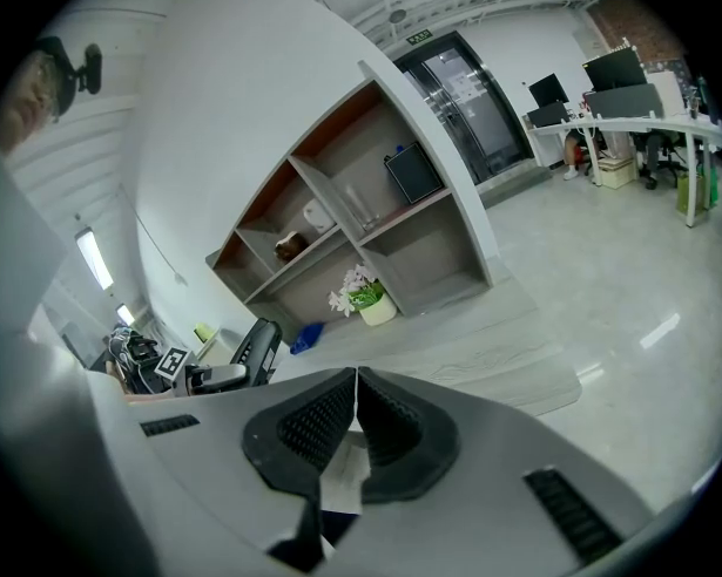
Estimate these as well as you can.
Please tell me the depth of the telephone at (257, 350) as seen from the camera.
0.289 m
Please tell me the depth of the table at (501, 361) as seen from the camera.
0.267 m
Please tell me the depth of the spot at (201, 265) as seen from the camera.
0.964 m
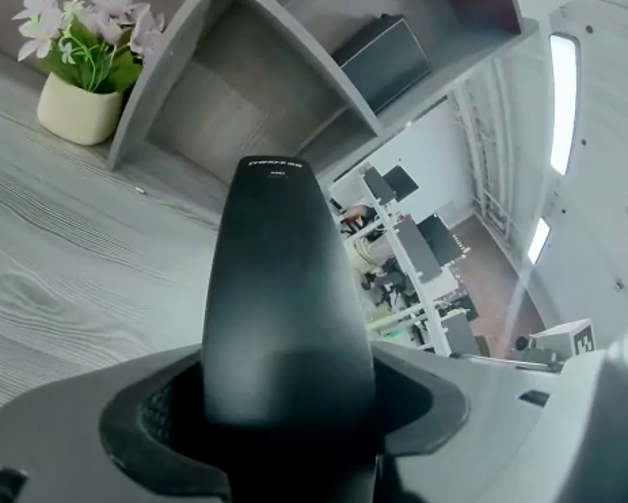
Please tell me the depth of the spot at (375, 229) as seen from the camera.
2.730 m
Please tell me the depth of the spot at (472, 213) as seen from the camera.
4.063 m
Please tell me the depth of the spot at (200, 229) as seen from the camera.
0.280 m
